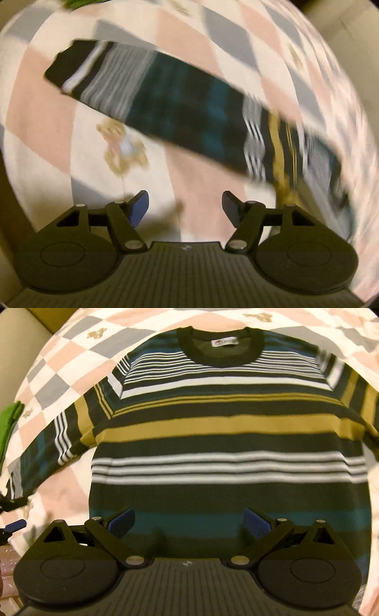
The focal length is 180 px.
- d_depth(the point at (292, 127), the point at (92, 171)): 15.9 cm
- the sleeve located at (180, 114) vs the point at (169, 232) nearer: the point at (169, 232)
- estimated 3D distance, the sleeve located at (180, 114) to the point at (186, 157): 5.7 cm
